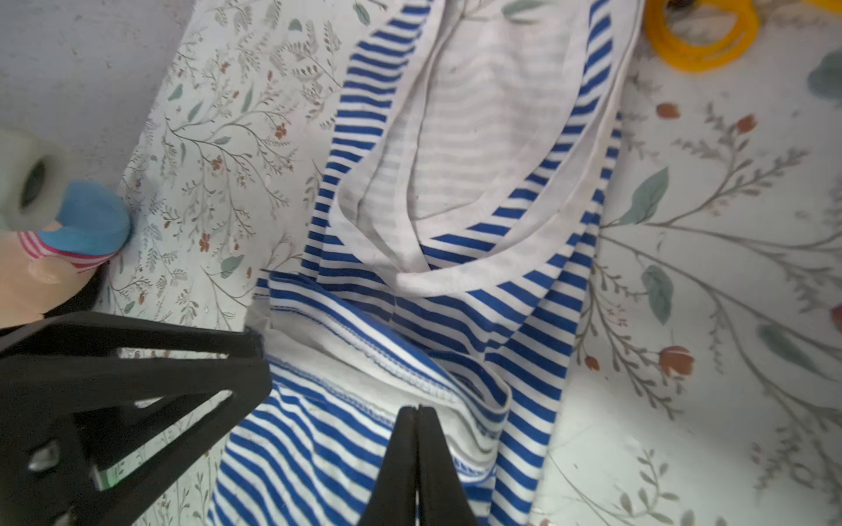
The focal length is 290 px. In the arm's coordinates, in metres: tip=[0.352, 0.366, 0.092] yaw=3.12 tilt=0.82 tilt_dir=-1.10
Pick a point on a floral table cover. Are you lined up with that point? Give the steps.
Floral table cover: at (700, 428)
Spot straight below the gripper: (451, 401)
Error right in the picture ≈ 0.089 m
Error up in the picture ≈ -0.009 m
Picture right, in the arm's axes = (cos(yaw), sin(yaw)) = (cos(3.12), sin(3.12)) = (-1.000, 0.022)
Picture up, in the arm's axes = (-sin(yaw), cos(yaw)) = (-0.022, -1.000)
Move = error right × picture right + error up × picture up = 0.089 × (-1.000, 0.022) + (-0.009) × (-0.022, -1.000) = (-0.089, 0.011) m
New position = tip + move = (0.352, 0.366) + (-0.089, 0.011) = (0.263, 0.377) m
Distance to move = √((-0.089)² + 0.011²) = 0.090 m
Lined up (within 0.02 m)? 0.090 ≥ 0.02, so no
